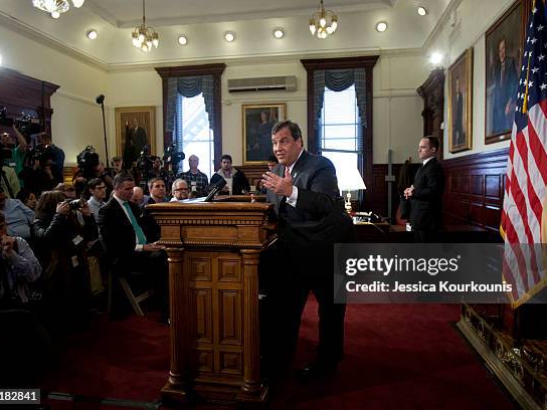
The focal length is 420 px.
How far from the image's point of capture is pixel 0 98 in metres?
6.54

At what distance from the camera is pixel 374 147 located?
28.5 feet

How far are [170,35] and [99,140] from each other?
9.20ft

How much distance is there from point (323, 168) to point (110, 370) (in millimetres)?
1841

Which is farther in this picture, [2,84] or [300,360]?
[2,84]

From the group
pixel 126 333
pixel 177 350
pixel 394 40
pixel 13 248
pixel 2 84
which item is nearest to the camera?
pixel 177 350

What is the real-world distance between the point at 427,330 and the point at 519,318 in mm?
745

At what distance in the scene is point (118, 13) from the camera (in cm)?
835

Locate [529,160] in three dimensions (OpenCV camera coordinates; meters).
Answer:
(1.71, -0.30, 2.76)

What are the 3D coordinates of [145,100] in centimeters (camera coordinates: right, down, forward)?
(-294, -239, 958)

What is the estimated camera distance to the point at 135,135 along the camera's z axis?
9594mm

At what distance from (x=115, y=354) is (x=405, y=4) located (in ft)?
25.1

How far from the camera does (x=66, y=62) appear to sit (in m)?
8.19

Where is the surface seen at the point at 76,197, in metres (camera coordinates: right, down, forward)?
(-2.42, -0.09, 5.15)

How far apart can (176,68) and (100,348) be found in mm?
7548

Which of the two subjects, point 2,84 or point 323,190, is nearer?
point 323,190

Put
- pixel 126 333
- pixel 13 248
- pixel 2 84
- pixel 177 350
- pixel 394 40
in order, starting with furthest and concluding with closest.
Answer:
1. pixel 394 40
2. pixel 2 84
3. pixel 126 333
4. pixel 13 248
5. pixel 177 350

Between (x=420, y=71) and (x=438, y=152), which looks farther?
(x=420, y=71)

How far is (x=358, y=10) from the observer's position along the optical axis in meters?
8.00

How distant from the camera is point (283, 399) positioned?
7.34 feet

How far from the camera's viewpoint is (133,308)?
376 centimetres

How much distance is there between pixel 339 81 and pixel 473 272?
5.60m

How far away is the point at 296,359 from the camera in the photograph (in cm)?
281
